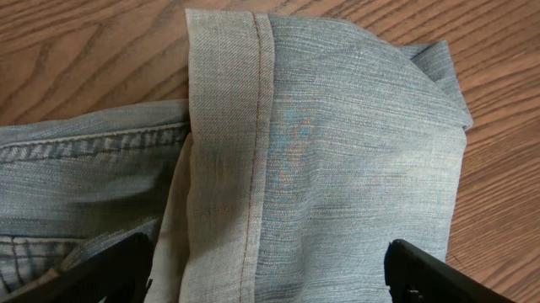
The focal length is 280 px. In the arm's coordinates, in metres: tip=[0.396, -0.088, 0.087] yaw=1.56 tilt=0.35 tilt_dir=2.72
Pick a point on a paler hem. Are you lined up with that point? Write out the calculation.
Paler hem: pixel (224, 126)
Going straight down, the gripper lands at: (258, 215)
Error right in the picture ≈ -0.014 m
Error up in the picture ≈ 0.042 m
Picture right, in the arm's axes = (cos(yaw), sin(yaw)) = (cos(1.56), sin(1.56)) = (0.011, 1.000)
Picture up, in the arm's axes = (-sin(yaw), cos(yaw)) = (-1.000, 0.011)
Move = error right × picture right + error up × picture up = -0.014 × (0.011, 1.000) + 0.042 × (-1.000, 0.011) = (-0.042, -0.014) m
Target = tip + move = (0.396, -0.088) + (-0.042, -0.014) = (0.354, -0.102) m
Distance to move = √((-0.042)² + (-0.014)²) = 0.044 m
Lined up (within 0.02 m)? 0.044 ≥ 0.02, so no
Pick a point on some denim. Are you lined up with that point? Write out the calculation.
Denim: pixel (354, 151)
Going straight down, the gripper lands at: (258, 215)
Error right in the picture ≈ 0.051 m
Error up in the picture ≈ 0.029 m
Picture right, in the arm's axes = (cos(yaw), sin(yaw)) = (cos(1.56), sin(1.56)) = (0.011, 1.000)
Picture up, in the arm's axes = (-sin(yaw), cos(yaw)) = (-1.000, 0.011)
Move = error right × picture right + error up × picture up = 0.051 × (0.011, 1.000) + 0.029 × (-1.000, 0.011) = (-0.028, 0.051) m
Target = tip + move = (0.396, -0.088) + (-0.028, 0.051) = (0.368, -0.037) m
Distance to move = √((-0.028)² + 0.051²) = 0.058 m
Lined up (within 0.02 m)? 0.058 ≥ 0.02, so no
